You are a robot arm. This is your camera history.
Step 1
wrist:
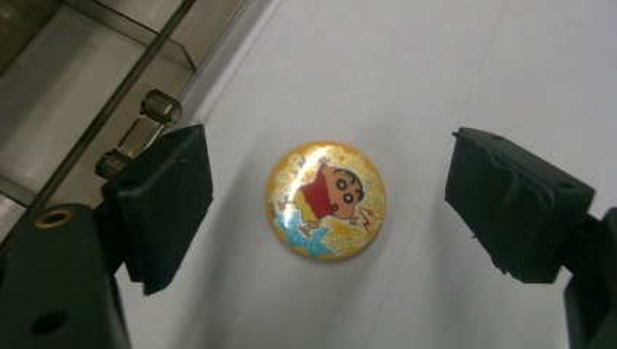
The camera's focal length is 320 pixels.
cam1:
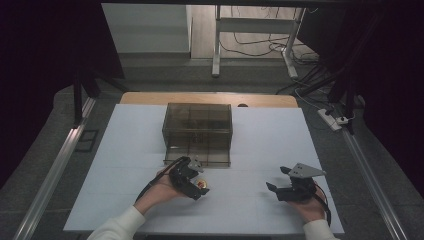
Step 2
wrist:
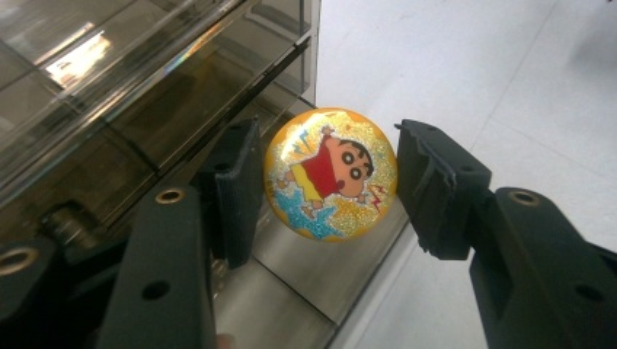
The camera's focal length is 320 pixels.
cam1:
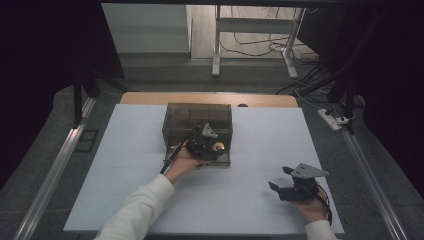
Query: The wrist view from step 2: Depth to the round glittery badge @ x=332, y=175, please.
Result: 3.8 inches.
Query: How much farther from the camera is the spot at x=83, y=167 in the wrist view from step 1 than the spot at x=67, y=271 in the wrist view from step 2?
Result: 1.3 inches.
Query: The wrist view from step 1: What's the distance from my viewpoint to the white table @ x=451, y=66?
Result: 5.2 inches.
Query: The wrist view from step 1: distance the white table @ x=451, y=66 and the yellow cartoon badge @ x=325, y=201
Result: 3.2 inches.
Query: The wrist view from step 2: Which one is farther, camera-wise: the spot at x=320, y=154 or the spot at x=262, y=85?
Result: The spot at x=262, y=85.
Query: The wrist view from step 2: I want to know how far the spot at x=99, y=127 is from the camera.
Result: 2.8 inches.
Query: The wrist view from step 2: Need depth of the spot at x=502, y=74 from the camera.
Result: 8.2 inches.
